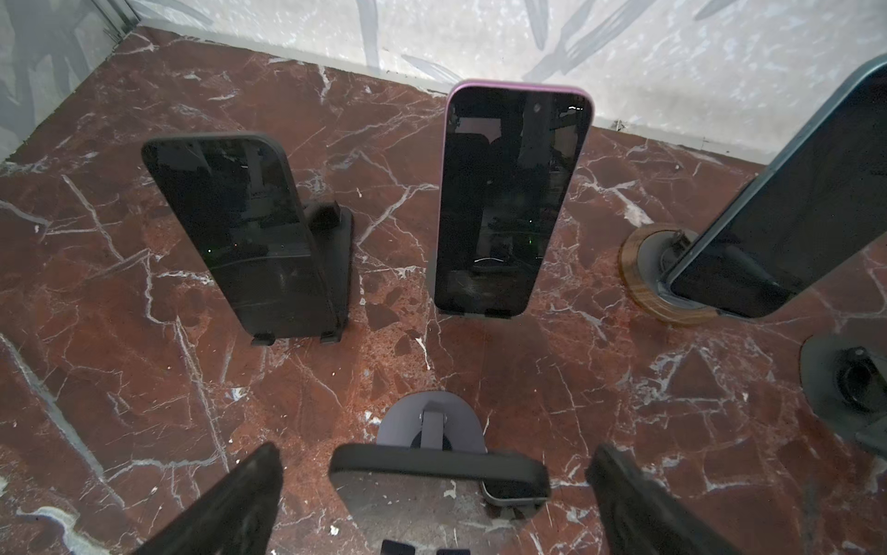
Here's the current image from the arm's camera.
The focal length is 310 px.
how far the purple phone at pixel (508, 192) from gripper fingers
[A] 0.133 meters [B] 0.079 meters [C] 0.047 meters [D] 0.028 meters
[A] 0.133 meters
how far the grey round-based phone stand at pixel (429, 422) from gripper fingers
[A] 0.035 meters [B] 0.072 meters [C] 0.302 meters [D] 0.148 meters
[D] 0.148 meters
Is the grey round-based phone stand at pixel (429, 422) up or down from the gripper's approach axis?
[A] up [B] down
[B] down
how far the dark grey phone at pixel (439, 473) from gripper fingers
0.005 meters
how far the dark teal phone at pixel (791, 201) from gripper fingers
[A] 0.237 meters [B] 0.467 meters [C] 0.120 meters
[A] 0.237 meters
